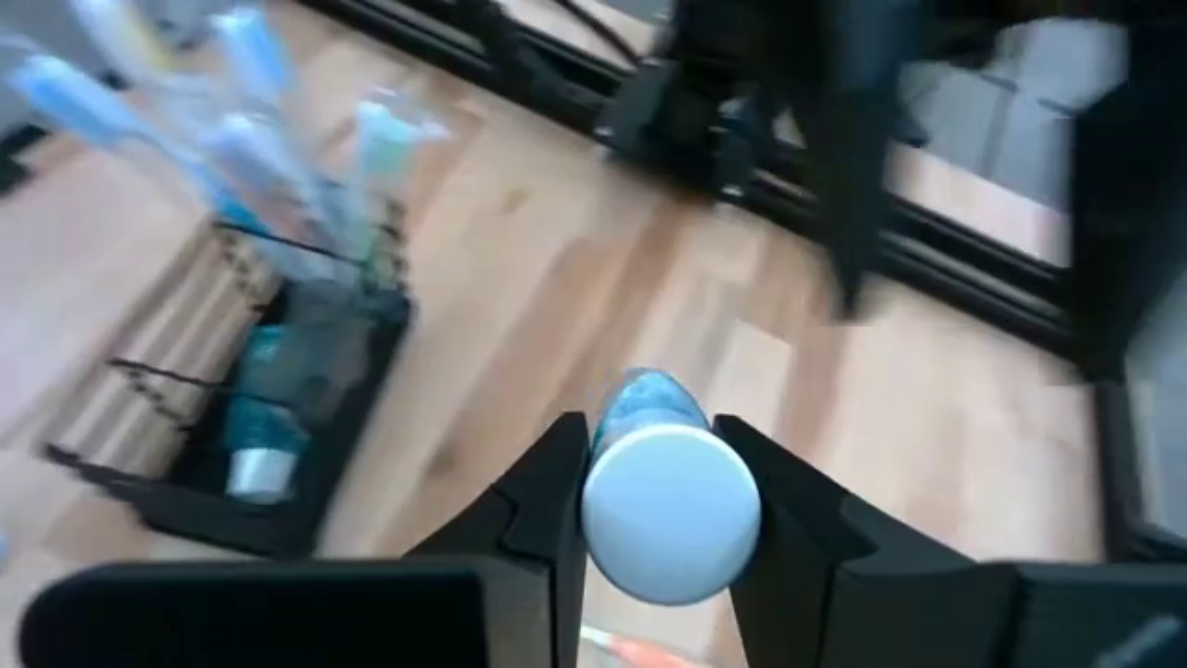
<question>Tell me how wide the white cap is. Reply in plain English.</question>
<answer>A grasp on the white cap requires a jaw opening of about 2.2 cm.</answer>
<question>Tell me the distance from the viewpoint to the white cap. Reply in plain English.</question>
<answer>The scene depth at the white cap is 7.6 cm.</answer>
